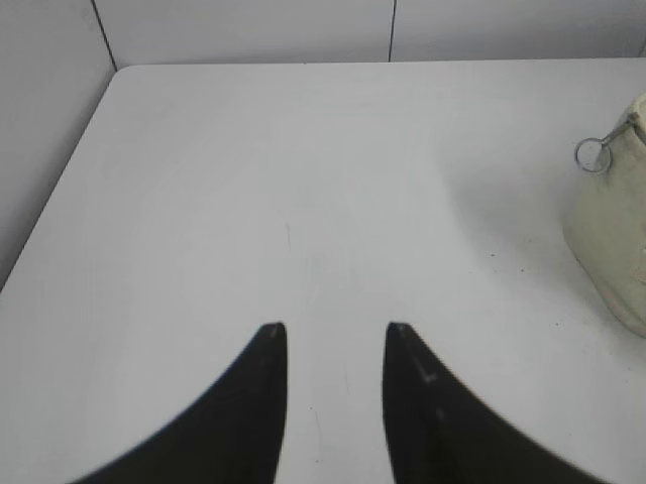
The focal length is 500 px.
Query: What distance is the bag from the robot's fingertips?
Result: 35.4 centimeters.
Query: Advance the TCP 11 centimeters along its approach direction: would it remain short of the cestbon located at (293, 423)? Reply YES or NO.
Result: No cestbon in this image.
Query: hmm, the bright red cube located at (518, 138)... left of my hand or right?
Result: No bright red cube visible.
